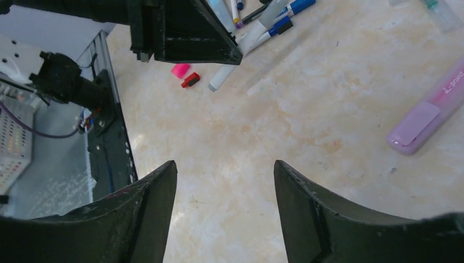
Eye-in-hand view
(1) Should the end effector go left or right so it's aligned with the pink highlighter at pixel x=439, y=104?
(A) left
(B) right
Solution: B
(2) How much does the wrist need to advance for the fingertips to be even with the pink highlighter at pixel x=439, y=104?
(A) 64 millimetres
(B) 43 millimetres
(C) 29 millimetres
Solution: A
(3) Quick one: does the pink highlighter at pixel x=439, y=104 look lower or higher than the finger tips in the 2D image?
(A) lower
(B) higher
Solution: B
